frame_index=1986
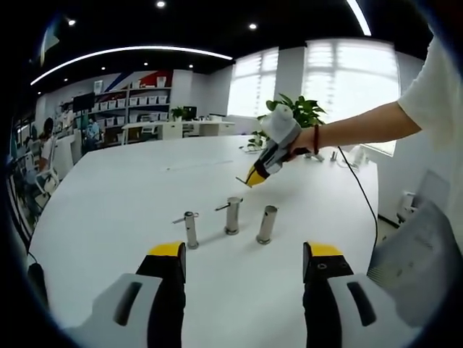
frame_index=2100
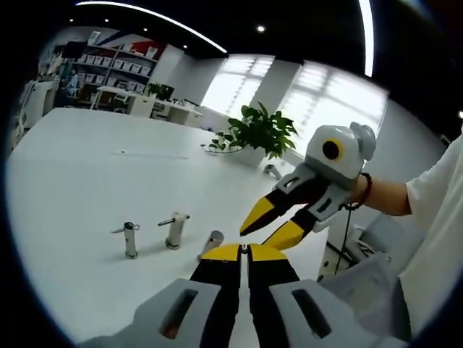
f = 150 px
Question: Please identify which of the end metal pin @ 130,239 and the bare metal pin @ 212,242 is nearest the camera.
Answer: the end metal pin

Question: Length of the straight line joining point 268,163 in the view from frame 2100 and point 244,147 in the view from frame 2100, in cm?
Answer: 43.8 centimeters

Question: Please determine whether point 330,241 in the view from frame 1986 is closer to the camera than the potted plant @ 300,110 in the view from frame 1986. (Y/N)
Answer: Y

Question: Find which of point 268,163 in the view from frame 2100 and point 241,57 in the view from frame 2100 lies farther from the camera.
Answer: point 241,57 in the view from frame 2100

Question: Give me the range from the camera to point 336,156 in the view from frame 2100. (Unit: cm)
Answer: 14.8 centimeters

